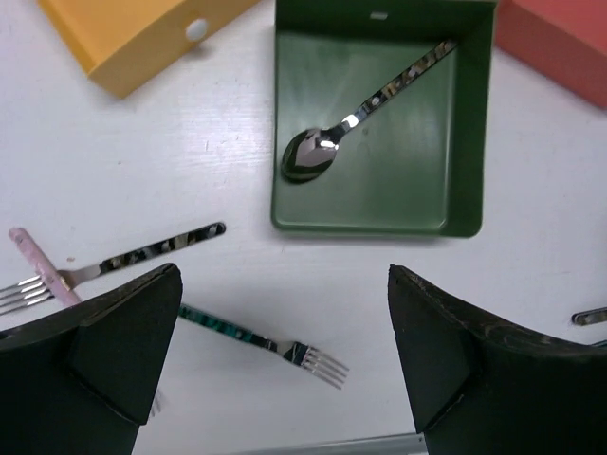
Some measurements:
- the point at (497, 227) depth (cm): 38.2
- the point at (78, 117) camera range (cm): 34.0
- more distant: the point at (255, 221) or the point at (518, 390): point at (255, 221)
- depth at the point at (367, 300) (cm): 37.4
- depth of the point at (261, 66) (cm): 35.2
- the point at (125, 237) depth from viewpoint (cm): 35.0
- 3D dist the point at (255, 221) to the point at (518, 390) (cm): 31.0
